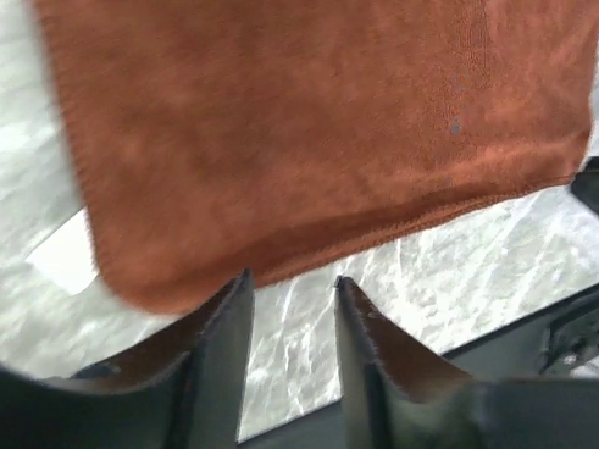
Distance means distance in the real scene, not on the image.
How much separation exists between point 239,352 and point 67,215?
0.11 m

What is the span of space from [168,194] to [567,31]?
0.814 ft

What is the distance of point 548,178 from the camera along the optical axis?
0.32 meters

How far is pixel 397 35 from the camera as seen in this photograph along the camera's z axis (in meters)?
0.22

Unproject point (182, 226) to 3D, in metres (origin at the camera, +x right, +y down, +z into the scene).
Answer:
(-0.052, 0.001, 0.215)

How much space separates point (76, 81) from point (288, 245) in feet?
0.39

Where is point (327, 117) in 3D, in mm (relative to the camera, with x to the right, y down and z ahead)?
(13, -50, 223)

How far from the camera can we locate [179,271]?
8.76 inches

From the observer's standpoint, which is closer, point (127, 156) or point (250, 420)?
point (127, 156)

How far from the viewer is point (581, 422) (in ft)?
0.10

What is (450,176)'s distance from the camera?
0.906 feet

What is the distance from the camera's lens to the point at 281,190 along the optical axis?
22.9 centimetres

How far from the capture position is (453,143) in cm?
26.5

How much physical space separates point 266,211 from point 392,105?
8.1cm

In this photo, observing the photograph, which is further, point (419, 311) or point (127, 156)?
point (419, 311)

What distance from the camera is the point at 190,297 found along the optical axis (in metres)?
0.23

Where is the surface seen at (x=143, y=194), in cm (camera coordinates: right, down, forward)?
(-6.5, -1.3, 20.2)

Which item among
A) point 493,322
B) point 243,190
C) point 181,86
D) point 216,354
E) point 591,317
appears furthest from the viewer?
point 591,317

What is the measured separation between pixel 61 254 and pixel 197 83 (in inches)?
3.57

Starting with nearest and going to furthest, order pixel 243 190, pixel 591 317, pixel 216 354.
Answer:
1. pixel 216 354
2. pixel 243 190
3. pixel 591 317

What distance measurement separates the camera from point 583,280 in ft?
1.34

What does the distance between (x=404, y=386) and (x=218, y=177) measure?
160 millimetres

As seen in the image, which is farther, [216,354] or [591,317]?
[591,317]
